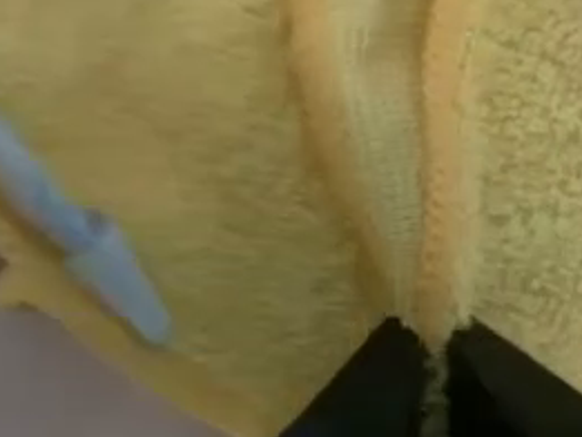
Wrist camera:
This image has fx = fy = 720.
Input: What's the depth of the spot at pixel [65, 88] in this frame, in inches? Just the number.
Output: 3.8
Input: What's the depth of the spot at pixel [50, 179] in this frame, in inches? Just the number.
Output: 3.8
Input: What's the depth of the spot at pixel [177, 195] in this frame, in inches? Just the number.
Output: 4.0
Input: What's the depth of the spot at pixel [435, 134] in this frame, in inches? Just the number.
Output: 4.2
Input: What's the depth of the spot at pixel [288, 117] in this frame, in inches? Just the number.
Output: 4.1
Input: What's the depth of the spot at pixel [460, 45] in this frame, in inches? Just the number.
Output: 4.3
